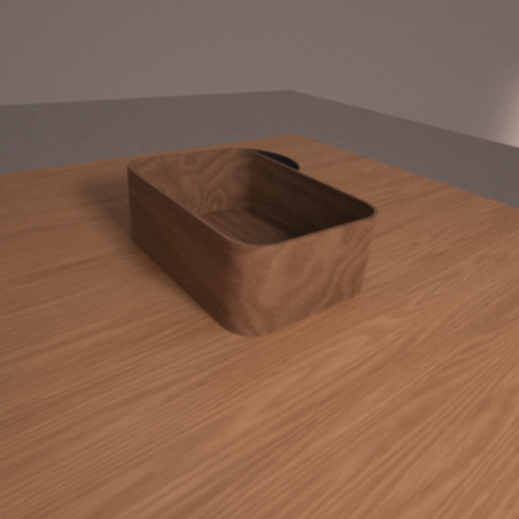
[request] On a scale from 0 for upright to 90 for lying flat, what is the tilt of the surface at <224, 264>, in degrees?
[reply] 0
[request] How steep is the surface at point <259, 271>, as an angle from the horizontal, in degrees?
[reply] 90
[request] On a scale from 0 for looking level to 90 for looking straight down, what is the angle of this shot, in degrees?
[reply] 29
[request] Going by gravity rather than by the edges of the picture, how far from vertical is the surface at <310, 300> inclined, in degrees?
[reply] 0
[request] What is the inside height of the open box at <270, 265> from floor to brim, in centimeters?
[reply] 5.3
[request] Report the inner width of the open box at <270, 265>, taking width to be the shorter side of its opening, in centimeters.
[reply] 10.4
